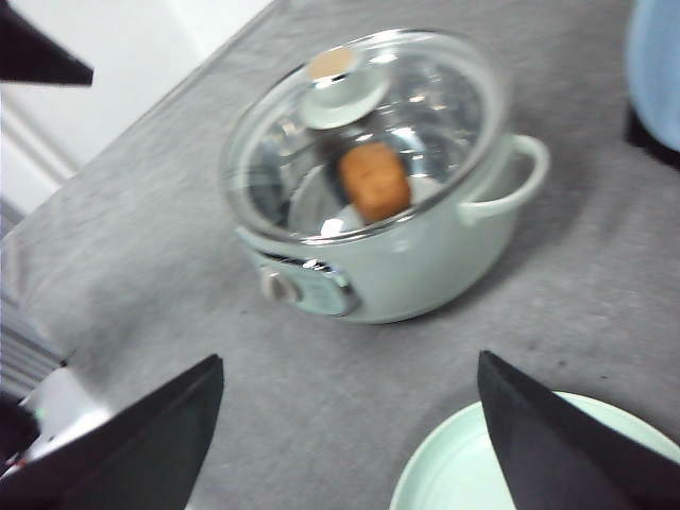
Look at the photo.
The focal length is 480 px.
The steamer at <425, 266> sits 34.7cm from the camera.
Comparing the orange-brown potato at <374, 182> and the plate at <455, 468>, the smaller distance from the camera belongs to the plate.
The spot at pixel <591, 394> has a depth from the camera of 34.0cm.
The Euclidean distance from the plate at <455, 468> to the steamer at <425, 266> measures 14.0cm.
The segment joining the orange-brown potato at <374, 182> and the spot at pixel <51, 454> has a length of 34.2cm.
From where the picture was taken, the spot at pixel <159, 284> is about 56.0cm away.
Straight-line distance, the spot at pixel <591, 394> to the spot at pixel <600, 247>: 12.9cm.
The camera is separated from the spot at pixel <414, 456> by 32.9cm.
